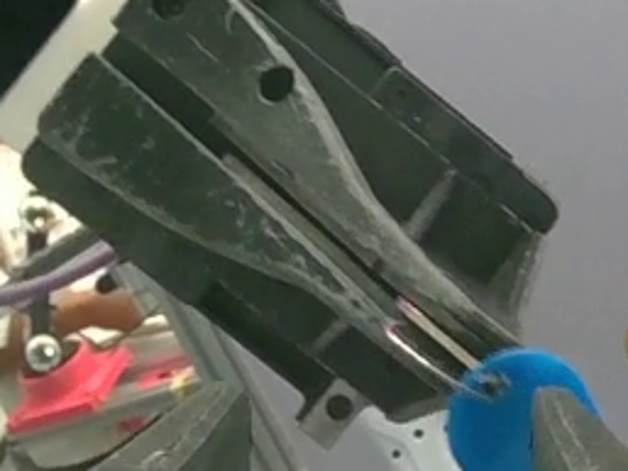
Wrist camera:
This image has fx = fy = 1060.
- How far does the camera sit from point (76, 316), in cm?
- 164.8 cm
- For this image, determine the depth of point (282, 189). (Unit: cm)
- 20.3 cm
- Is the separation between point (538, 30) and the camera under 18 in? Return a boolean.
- False
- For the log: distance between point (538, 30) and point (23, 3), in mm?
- 580 mm
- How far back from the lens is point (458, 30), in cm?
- 78.5 cm
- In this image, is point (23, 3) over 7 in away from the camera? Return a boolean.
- True
